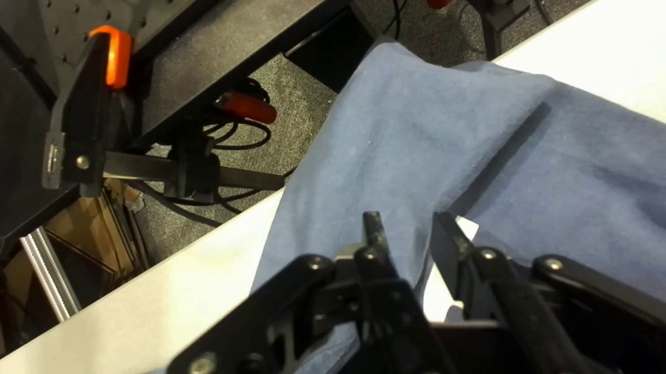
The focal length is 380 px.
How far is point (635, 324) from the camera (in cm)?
9.6
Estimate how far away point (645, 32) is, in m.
0.19
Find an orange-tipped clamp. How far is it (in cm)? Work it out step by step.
Position in the image: (121, 39)
Endpoints: (107, 25), (126, 82)
Size in the image = √((126 - 107)² + (82 - 25)²) = 60 px
True size ≈ 3.7 cm
Distance from the camera = focal length · true size / size in the image = 380 · 3.7 / 60 = 23.4 cm
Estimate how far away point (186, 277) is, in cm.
30.3
